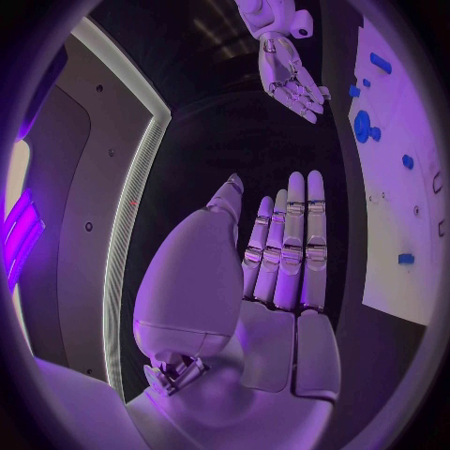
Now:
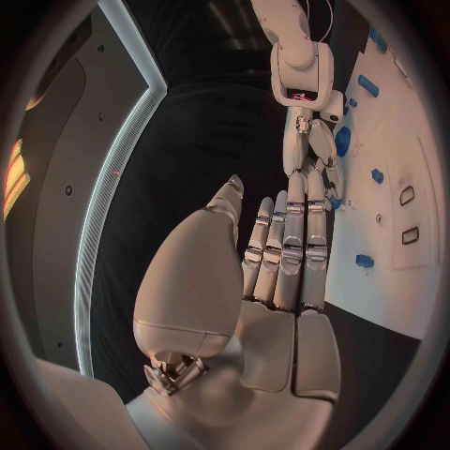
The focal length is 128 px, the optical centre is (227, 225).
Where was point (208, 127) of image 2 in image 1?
[217, 141]
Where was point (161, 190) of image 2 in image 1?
[179, 214]
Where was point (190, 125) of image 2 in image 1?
[199, 143]
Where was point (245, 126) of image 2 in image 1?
[254, 131]
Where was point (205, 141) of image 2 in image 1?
[217, 156]
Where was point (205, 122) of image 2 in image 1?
[213, 137]
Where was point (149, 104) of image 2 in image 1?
[156, 132]
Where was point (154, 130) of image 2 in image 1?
[164, 156]
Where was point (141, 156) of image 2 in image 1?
[155, 183]
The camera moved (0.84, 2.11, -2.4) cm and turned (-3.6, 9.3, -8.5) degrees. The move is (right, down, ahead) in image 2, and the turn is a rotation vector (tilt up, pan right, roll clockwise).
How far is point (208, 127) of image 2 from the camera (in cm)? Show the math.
In image 1: (217, 141)
Lens distortion: too large to triangulate
Depth by eye ≈ 84.2 cm
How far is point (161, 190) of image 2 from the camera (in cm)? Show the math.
In image 1: (179, 214)
Lens distortion: too large to triangulate
Depth by eye ≈ 84.6 cm
